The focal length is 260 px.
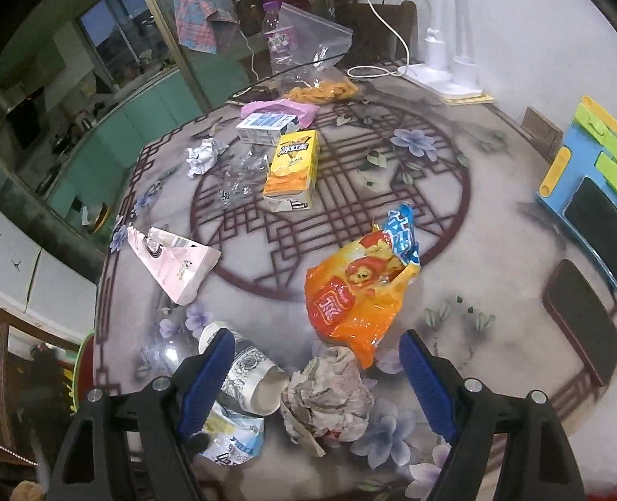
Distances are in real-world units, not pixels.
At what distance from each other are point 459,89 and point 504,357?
1.752 ft

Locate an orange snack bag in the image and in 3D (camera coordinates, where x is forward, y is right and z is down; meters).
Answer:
[358,295], at (0.206, 0.041, 0.037)

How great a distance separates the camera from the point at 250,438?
184 mm

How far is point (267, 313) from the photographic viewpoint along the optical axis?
263 millimetres

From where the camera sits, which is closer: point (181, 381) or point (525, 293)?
point (181, 381)

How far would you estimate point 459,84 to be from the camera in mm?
412

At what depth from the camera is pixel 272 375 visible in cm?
19.5

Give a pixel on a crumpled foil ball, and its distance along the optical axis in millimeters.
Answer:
[202,156], 400 millimeters

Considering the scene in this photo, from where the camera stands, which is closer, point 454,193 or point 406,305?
point 406,305

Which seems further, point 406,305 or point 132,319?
point 132,319

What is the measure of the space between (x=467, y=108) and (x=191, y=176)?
566 mm

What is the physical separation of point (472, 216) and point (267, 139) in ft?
1.130

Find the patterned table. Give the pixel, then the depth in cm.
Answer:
(462, 245), 25.1 cm

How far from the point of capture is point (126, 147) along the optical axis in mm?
2088

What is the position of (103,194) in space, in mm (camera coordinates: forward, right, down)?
(1832, -1970, -576)

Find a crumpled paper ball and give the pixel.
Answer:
[329, 399]

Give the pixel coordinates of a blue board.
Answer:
[571,162]

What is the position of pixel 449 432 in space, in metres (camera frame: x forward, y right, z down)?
(0.056, 0.045, 0.057)

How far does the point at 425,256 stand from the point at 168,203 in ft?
1.406

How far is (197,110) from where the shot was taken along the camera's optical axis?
212.4cm

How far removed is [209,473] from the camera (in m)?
0.177

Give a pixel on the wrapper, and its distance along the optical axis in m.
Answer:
(233,440), 0.185 m

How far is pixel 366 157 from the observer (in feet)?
1.167
